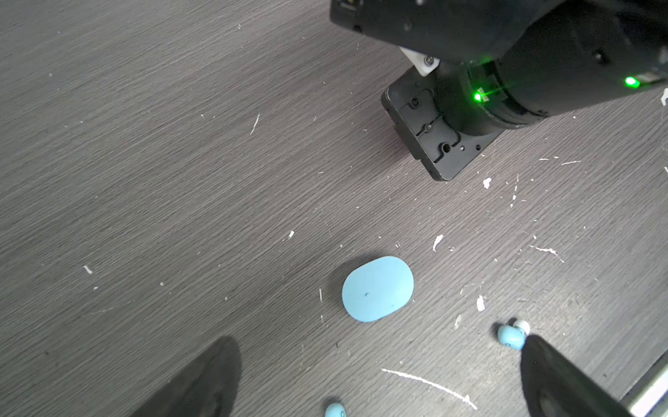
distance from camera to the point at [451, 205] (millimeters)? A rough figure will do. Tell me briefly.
Estimated at 266 millimetres.
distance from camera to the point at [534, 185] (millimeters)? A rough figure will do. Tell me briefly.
Estimated at 262 millimetres.
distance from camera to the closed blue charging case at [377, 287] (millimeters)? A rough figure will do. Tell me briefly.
Estimated at 230 millimetres.
